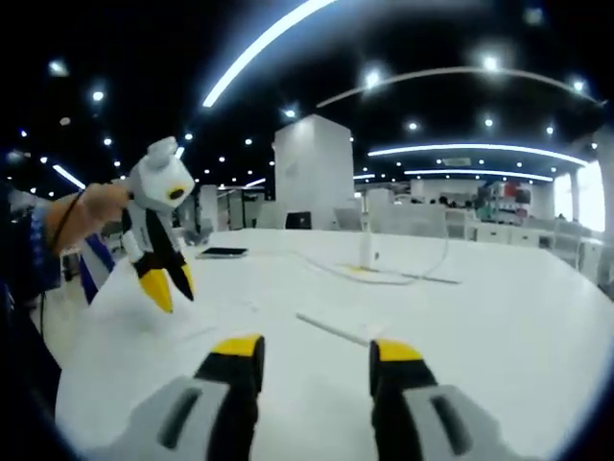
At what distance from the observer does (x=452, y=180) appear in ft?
13.684

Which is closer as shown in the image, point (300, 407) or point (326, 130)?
point (300, 407)

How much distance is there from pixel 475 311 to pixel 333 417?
233mm

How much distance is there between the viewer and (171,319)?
0.702 feet

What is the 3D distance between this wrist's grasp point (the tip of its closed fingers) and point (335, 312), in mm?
130

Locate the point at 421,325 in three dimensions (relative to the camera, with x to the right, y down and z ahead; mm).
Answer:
(128, 93, 199)

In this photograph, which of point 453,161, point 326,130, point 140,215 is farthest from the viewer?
point 453,161

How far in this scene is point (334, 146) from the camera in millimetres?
3297

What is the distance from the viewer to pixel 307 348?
18.0 centimetres

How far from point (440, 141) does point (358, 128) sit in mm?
2038

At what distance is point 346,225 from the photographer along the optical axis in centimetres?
279.7

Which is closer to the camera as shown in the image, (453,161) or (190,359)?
(190,359)

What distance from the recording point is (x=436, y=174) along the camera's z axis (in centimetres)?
444.7

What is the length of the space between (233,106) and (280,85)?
876 millimetres

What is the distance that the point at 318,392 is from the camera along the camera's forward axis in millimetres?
122

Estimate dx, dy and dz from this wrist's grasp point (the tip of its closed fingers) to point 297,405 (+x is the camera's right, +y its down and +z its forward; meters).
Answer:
(-0.021, 0.057, -0.019)

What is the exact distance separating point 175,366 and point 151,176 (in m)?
0.199

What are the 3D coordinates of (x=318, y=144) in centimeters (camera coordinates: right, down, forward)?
(9.6, -165.3, 304.5)

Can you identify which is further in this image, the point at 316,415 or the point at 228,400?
the point at 316,415

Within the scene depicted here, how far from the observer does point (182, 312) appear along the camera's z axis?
237 millimetres

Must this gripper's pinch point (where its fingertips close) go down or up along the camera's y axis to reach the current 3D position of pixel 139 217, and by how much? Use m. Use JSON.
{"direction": "up", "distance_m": 0.087}

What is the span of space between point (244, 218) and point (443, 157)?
5.670 metres

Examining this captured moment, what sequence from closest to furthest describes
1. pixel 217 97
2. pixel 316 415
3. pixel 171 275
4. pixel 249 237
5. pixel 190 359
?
pixel 316 415 < pixel 190 359 < pixel 171 275 < pixel 249 237 < pixel 217 97

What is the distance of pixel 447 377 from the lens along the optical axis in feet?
0.363

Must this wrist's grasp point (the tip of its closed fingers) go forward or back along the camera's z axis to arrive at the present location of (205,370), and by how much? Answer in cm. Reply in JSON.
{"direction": "back", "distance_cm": 6.5}

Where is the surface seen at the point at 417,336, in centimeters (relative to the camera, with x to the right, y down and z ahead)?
(11.2, 9.7, 17.8)

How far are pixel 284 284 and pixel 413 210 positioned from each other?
3.087 ft
